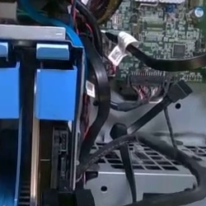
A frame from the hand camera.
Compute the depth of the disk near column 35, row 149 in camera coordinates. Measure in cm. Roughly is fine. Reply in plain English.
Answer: The disk near column 35, row 149 appears at a camera distance of 18cm.
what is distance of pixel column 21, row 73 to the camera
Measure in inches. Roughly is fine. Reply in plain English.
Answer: From the lens, pixel column 21, row 73 is about 7in away.
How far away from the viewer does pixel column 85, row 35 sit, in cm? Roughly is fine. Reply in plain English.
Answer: Pixel column 85, row 35 lies at roughly 23cm from the camera.
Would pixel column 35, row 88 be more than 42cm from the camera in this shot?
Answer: No.
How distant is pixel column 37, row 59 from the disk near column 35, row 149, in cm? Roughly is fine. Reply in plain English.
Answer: The direct distance between the disk near column 35, row 149 and pixel column 37, row 59 works out to 5cm.
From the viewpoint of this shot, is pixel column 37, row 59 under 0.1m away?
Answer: No.
